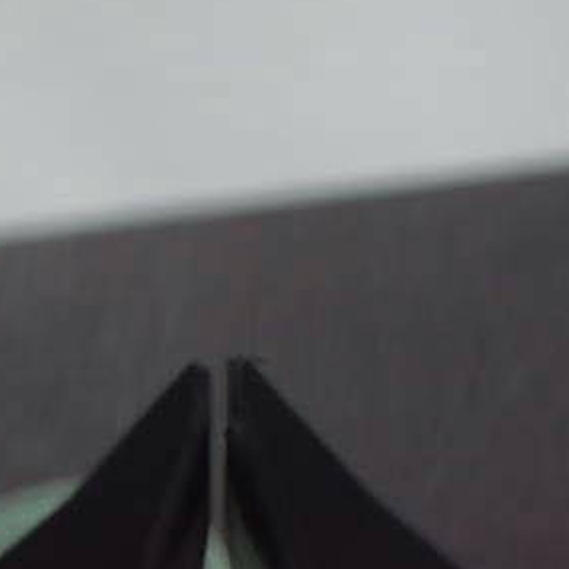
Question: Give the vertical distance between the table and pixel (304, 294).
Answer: It's 0.0 cm up.

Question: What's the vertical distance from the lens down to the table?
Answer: The camera is at 29.5 cm.

